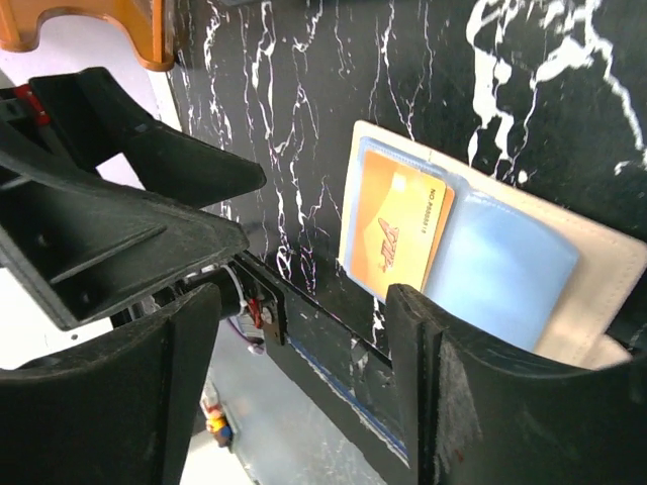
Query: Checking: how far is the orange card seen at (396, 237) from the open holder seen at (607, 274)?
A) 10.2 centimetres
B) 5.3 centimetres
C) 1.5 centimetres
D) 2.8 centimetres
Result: A) 10.2 centimetres
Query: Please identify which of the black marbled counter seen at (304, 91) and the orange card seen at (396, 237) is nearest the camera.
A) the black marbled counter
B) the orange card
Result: B) the orange card
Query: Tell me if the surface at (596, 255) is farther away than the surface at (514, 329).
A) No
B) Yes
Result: A) No
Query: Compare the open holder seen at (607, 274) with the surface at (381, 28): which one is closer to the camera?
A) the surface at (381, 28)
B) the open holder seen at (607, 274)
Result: B) the open holder seen at (607, 274)
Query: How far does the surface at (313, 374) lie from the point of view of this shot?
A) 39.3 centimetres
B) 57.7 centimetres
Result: A) 39.3 centimetres
